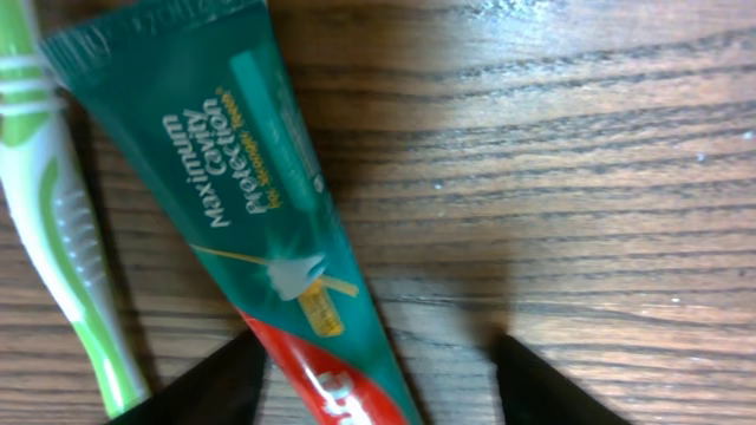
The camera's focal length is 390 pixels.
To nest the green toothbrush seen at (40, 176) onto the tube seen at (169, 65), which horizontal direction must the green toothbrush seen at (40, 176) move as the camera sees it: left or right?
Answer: right
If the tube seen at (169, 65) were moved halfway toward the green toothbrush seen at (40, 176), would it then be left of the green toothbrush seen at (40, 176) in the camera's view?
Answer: no
